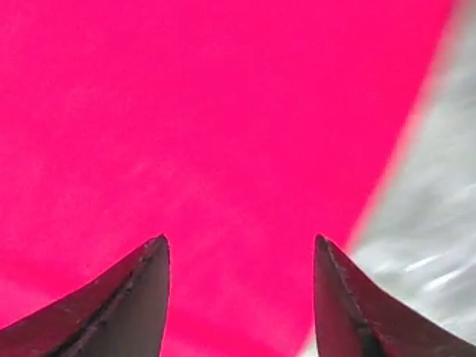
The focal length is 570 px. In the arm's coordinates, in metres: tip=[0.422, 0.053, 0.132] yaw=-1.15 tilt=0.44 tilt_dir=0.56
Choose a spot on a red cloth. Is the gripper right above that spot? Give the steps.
Red cloth: at (69, 51)
Spot straight below the gripper: (266, 108)
Gap right in the image: about -0.087 m
Gap up in the image: about 0.026 m
Image right, in the arm's axes = (cos(yaw), sin(yaw)) = (cos(-1.15), sin(-1.15)) = (0.408, -0.913)
Image up, in the arm's axes = (-sin(yaw), cos(yaw)) = (0.913, 0.408)
Move = gap right * image right + gap up * image up = -0.087 * (0.408, -0.913) + 0.026 * (0.913, 0.408) = (-0.012, 0.090) m
Goal = tip + move = (0.422, 0.053) + (-0.012, 0.090) = (0.410, 0.143) m
Length of the move = sqrt((-0.012)^2 + 0.090^2) = 0.091 m
Lined up (within 0.02 m)? 0.091 >= 0.02, so no
